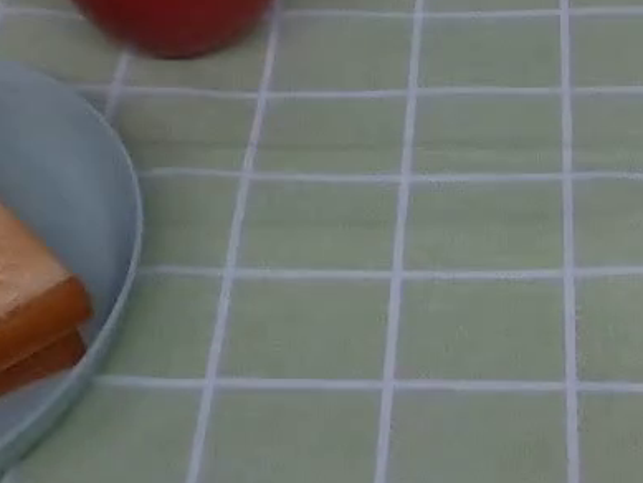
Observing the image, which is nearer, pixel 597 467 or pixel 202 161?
pixel 597 467

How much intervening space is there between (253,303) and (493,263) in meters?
0.07

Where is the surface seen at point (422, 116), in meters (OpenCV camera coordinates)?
(0.031, -0.038, 0.461)

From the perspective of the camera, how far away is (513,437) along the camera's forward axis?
0.37 metres

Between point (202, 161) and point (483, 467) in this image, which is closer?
point (483, 467)

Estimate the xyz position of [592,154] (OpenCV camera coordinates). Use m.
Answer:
(0.079, -0.025, 0.440)

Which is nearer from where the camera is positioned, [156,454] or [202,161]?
[156,454]

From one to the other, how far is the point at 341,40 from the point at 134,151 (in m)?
0.08

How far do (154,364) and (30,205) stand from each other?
0.247 feet

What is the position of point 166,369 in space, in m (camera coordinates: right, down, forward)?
(-0.042, 0.035, 0.402)

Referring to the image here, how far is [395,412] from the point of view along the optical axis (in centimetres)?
38.2

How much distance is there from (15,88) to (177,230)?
0.246ft

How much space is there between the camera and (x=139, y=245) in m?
0.41

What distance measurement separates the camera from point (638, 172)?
1.420 feet

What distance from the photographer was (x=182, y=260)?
42.9 cm

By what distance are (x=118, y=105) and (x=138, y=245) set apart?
0.09 metres

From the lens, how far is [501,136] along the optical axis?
17.73 inches

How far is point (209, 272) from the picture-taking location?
42.5 cm

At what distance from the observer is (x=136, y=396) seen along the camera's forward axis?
1.302 feet

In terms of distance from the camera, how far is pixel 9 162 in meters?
0.46

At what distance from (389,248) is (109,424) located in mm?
93
